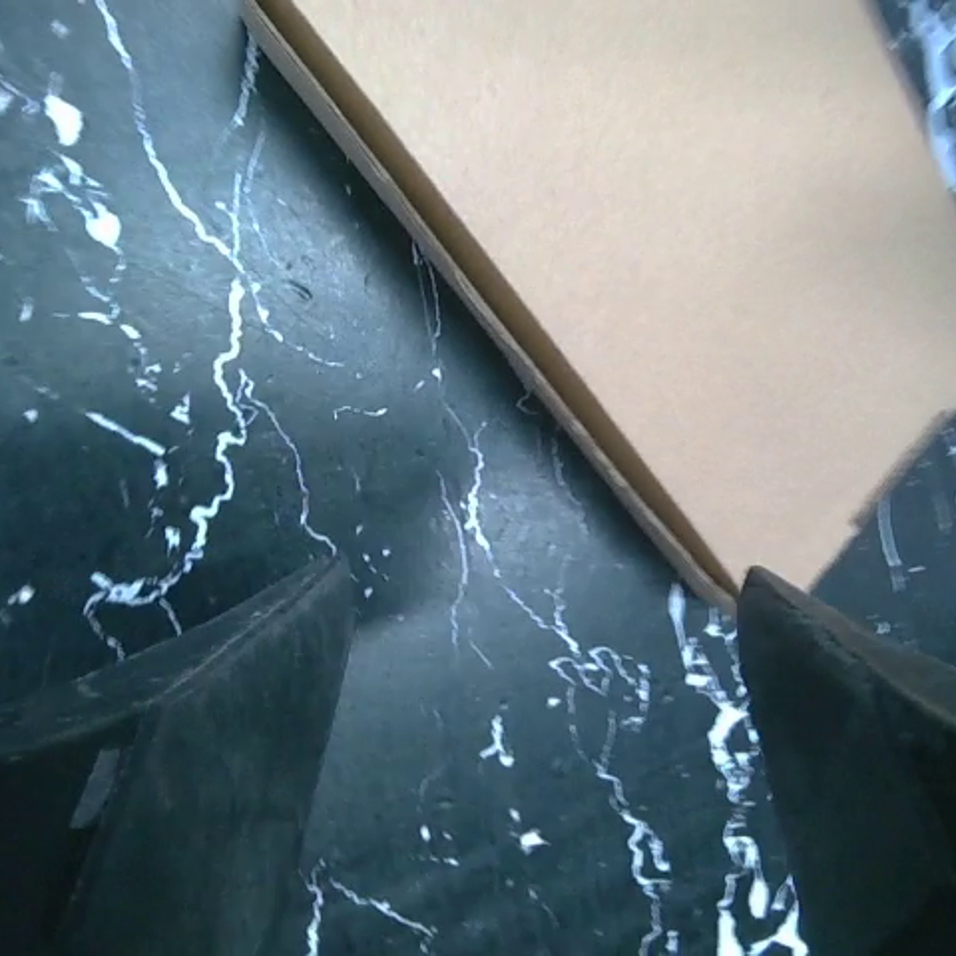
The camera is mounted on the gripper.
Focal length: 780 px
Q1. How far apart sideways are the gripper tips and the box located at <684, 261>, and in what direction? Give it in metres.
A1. right 0.034 metres

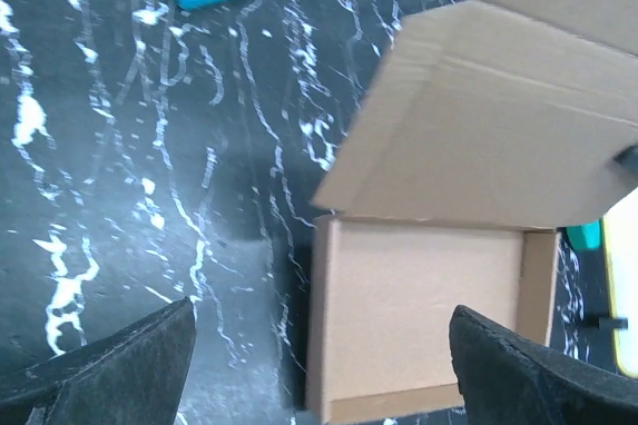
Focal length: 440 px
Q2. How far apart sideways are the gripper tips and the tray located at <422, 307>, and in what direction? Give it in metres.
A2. right 0.076 metres

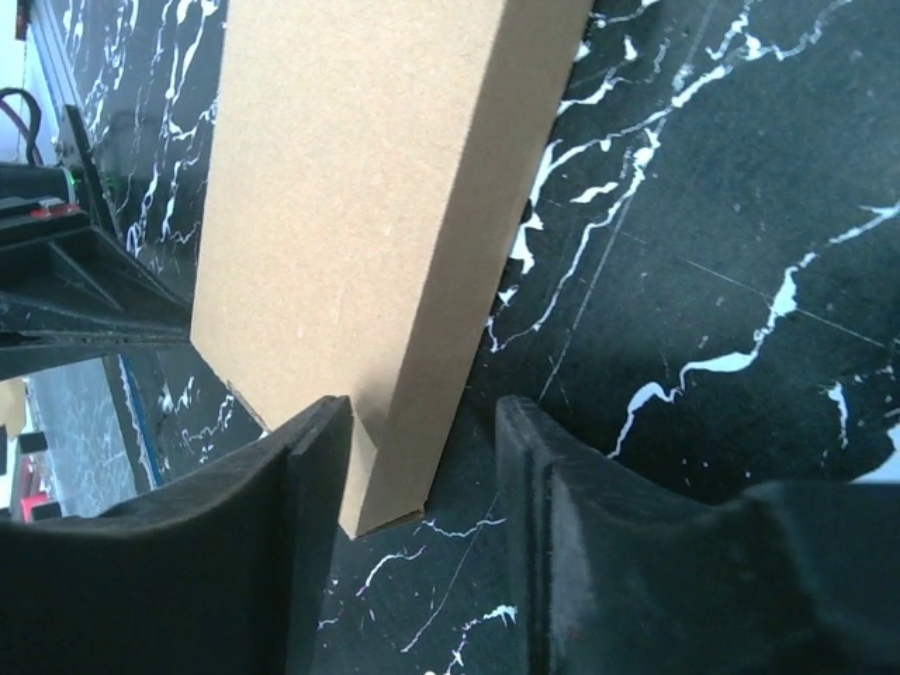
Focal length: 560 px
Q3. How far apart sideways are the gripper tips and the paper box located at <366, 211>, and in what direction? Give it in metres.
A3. left 0.014 metres

